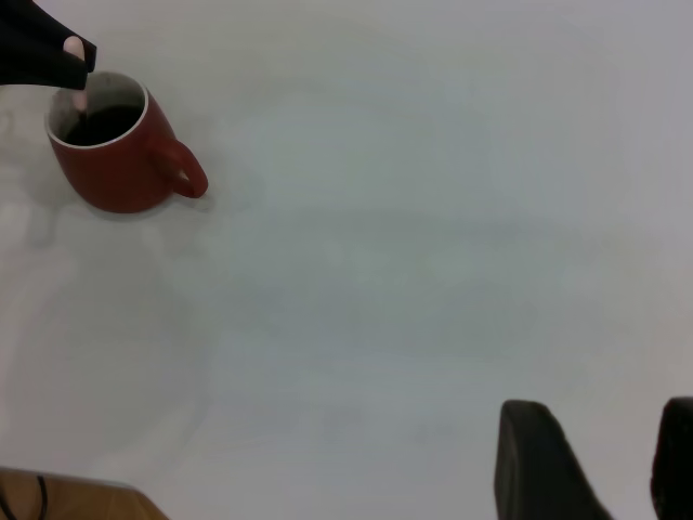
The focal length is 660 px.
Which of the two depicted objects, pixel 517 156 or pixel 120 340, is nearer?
pixel 120 340

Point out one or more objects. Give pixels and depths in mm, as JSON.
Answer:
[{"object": "red cup", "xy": [114, 164], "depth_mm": 526}]

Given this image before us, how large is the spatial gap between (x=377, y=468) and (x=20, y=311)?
0.313 metres

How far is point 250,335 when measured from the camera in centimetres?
52.2

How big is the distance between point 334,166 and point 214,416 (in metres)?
0.250

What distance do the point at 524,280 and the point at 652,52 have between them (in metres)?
0.308

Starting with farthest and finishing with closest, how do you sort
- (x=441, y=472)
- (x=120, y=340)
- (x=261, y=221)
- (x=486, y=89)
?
(x=486, y=89), (x=261, y=221), (x=120, y=340), (x=441, y=472)

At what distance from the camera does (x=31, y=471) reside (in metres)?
0.474

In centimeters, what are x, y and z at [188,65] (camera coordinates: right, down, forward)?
(-15.4, -20.3, 67.4)

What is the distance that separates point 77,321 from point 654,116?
0.549 meters

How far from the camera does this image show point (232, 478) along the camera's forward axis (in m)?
0.467

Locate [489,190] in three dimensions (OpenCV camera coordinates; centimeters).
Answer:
(13.3, -6.7, 58.9)

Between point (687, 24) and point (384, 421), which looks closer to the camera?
point (384, 421)

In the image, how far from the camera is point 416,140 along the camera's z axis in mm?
620

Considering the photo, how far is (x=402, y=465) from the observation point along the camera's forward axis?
18.46 inches

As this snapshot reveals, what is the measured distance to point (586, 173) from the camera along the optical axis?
1.961 feet

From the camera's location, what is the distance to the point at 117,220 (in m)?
0.581

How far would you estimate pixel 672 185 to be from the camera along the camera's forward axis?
589mm
